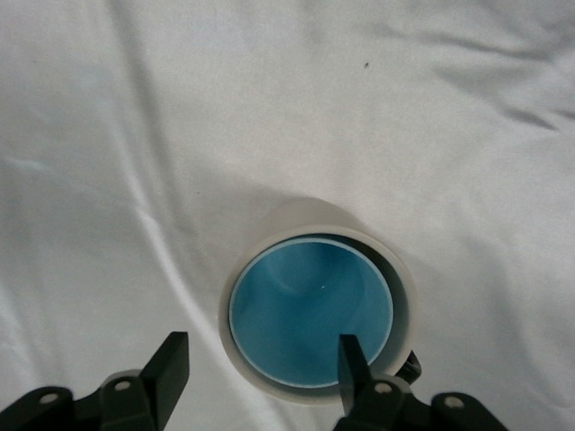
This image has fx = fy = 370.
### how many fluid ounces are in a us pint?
16 fluid ounces

### The surface at (108, 303) or the blue cup at (310, 316): which one is nearer the camera?
In the comparison between the surface at (108, 303) and the blue cup at (310, 316), the closer to the camera is the blue cup at (310, 316).

### Can you estimate how far the surface at (294, 105) is from the white mug at (314, 227)?
The distance from the white mug at (314, 227) to the surface at (294, 105) is 9.9cm.

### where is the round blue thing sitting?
it's inside a larger whitish round container.

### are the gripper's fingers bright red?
no, the gripper's fingers are black.

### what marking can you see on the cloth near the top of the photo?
a tiny dark speck

